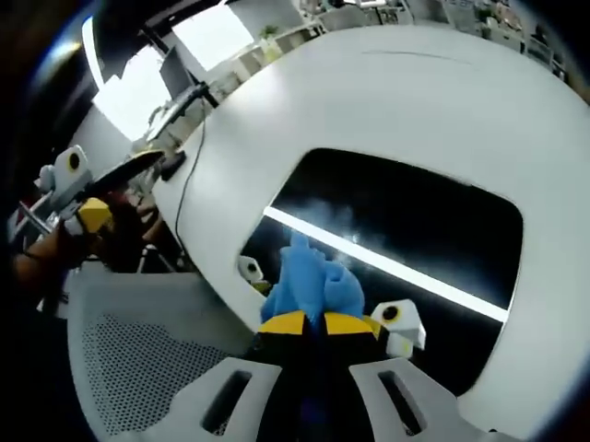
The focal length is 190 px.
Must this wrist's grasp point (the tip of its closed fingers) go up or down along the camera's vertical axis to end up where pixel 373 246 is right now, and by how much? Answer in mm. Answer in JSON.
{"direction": "up", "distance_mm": 40}

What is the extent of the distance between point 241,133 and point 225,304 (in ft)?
0.98

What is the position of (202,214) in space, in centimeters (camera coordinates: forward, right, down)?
(25.7, -15.0, -1.7)

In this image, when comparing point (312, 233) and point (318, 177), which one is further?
point (318, 177)

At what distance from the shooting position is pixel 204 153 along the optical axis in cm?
37.0

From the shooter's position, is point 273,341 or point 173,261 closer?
point 273,341

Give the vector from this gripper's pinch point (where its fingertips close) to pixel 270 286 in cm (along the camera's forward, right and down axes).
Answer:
(3.0, -4.0, -0.3)

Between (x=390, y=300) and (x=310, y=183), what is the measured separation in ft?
0.42

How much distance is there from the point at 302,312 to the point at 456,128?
23.9cm

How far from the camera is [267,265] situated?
16.8 centimetres

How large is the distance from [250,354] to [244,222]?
161 mm

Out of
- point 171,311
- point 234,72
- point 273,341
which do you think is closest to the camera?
point 273,341

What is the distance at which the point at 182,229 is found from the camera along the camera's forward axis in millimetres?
268

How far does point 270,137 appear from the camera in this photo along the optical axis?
0.27 metres

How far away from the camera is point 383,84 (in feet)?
0.76

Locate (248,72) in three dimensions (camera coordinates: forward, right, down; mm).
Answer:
(3017, -1178, -3221)

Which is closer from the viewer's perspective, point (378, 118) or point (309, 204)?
point (309, 204)

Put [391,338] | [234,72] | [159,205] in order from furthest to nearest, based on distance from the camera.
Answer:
[234,72] > [159,205] > [391,338]

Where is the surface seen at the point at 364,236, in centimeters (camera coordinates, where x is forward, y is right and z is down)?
(14.3, 4.6, 0.8)

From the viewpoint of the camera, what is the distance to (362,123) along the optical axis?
0.673 feet

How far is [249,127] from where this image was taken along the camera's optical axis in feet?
1.06

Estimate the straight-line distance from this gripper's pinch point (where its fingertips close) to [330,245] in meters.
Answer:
0.05

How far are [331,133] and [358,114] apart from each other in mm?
49

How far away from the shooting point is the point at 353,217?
0.15 meters

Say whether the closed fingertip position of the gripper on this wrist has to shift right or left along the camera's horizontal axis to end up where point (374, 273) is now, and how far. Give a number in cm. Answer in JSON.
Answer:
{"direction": "right", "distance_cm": 3.8}

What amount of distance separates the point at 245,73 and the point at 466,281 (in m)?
4.57

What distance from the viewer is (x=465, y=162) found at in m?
0.13
